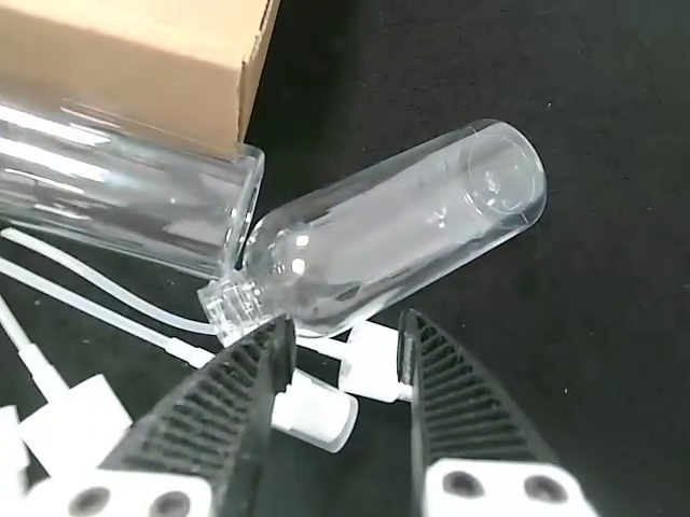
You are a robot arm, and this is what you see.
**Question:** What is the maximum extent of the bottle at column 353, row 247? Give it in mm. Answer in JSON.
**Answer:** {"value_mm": 114}

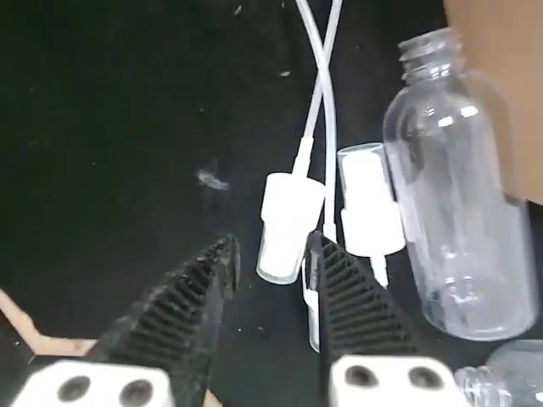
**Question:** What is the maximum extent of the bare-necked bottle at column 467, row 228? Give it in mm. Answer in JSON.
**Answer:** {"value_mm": 115}

